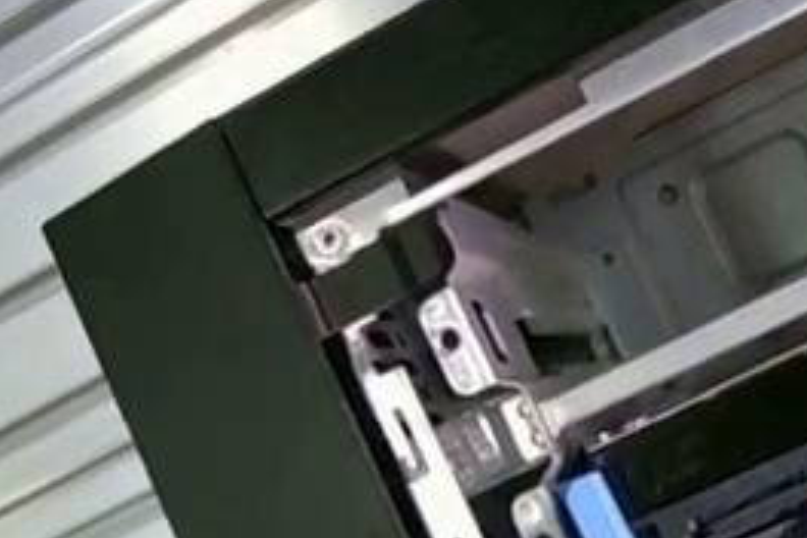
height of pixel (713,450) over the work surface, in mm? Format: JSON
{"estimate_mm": 156}
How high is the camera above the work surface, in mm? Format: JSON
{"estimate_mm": 349}
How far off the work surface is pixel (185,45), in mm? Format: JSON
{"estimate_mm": 0}
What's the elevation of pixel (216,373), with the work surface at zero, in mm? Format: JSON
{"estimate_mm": 174}
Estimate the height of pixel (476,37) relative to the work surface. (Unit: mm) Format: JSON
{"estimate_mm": 175}
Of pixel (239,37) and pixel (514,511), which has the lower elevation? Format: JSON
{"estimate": "pixel (239,37)"}
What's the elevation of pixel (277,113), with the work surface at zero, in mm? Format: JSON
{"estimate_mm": 175}
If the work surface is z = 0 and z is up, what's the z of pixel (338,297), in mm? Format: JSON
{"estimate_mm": 170}
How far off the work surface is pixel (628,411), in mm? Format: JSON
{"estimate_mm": 151}
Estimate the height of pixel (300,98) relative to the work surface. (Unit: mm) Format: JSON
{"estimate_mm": 175}
